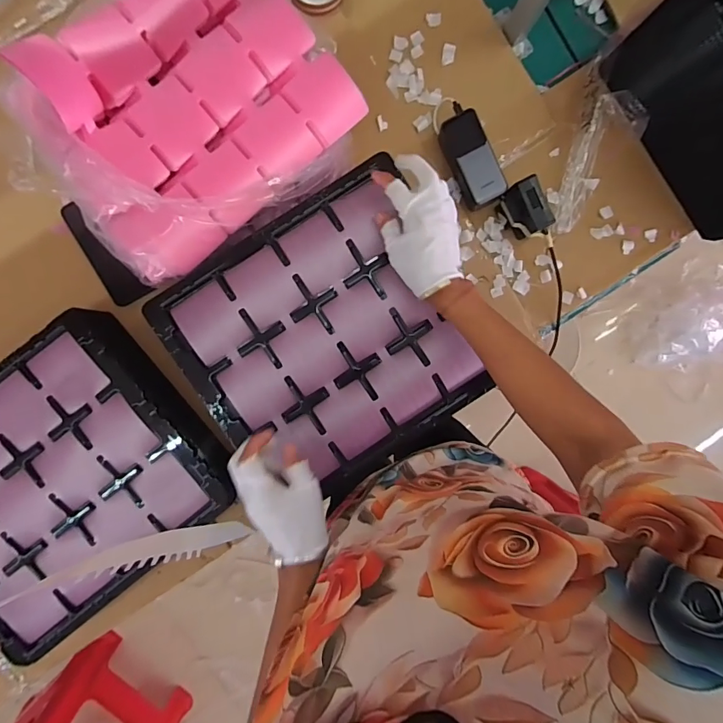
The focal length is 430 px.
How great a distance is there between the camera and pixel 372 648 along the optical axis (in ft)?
0.934

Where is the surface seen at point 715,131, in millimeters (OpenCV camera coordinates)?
(487, -318, 594)

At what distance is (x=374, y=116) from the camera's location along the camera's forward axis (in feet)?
2.190

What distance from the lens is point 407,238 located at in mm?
490

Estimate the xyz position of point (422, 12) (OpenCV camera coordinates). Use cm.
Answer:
(9.4, -54.1, 66.9)

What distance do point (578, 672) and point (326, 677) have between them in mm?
157

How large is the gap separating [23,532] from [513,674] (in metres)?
0.671

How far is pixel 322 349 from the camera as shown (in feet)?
1.870

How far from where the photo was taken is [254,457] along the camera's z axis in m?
0.442

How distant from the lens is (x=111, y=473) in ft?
1.966

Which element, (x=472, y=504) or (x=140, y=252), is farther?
(x=140, y=252)

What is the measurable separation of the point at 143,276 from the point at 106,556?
39.1 cm

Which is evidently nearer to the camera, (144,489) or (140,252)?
(140,252)

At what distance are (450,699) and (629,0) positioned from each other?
96.5cm

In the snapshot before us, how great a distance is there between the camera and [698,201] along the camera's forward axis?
0.676 m

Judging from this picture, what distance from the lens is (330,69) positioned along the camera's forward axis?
1.772 ft

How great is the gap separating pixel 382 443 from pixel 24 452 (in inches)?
19.16

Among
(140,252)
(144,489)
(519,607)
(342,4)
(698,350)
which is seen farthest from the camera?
(698,350)

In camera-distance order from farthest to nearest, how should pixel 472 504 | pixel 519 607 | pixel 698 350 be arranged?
pixel 698 350
pixel 472 504
pixel 519 607

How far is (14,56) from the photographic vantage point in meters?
0.484

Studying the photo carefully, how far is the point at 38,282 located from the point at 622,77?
967 mm

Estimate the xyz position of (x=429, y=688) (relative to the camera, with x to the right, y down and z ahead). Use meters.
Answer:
(0.038, 0.182, 0.240)

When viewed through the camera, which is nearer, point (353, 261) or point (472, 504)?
point (472, 504)
